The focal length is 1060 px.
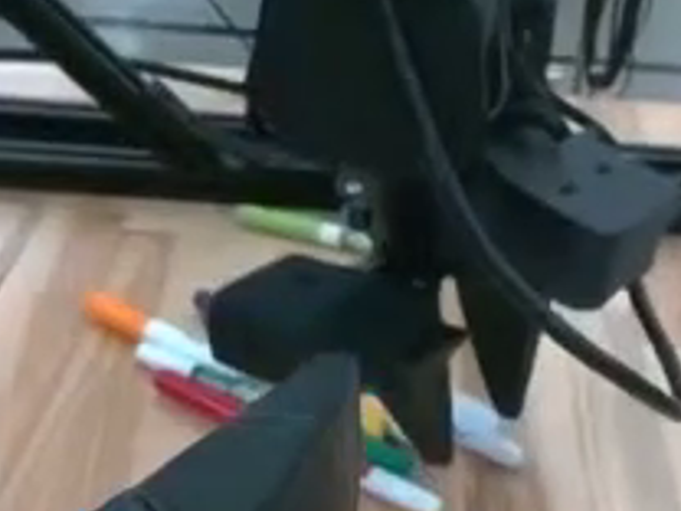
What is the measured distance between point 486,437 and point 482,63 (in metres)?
0.218

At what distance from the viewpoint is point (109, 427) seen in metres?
0.450

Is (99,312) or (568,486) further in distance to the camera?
(99,312)

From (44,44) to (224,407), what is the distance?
0.224m

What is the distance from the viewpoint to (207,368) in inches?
18.51

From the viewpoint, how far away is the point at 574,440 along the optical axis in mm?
448

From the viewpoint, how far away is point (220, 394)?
1.501ft

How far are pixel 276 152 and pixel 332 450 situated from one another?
1.690ft

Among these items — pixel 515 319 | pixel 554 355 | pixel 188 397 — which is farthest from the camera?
pixel 554 355

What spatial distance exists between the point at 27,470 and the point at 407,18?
0.260 metres

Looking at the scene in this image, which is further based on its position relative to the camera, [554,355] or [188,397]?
[554,355]

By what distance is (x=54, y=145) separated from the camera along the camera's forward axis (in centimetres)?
61.4

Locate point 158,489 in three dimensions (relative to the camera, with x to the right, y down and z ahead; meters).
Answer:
(-0.012, 0.016, 0.078)

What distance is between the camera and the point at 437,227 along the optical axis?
351mm

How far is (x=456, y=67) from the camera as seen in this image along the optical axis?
0.261 metres

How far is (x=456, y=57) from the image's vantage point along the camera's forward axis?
260mm

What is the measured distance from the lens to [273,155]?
594mm

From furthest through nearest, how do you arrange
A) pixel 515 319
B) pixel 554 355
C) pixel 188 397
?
pixel 554 355
pixel 188 397
pixel 515 319

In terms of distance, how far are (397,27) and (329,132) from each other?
32 millimetres

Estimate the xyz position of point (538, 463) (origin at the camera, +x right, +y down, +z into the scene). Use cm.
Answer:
(8.3, 8.6, 43.7)

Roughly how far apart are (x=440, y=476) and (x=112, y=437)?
13.3 cm

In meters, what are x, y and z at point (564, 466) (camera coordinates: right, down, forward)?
(0.093, 0.087, 0.435)
